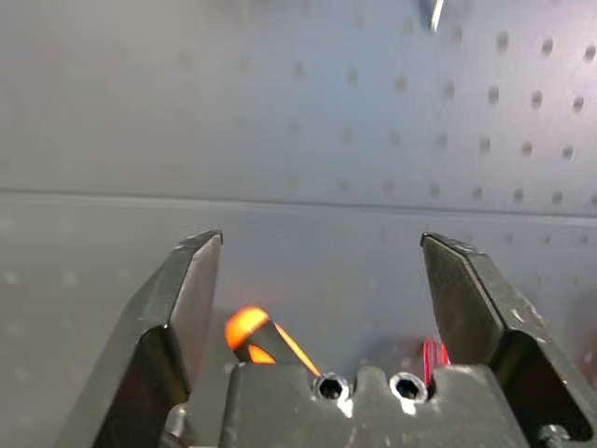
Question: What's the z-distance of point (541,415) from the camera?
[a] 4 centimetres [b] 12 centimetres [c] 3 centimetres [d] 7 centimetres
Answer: d

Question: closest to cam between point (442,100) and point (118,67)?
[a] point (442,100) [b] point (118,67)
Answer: b

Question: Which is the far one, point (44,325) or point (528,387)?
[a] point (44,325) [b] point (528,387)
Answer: a

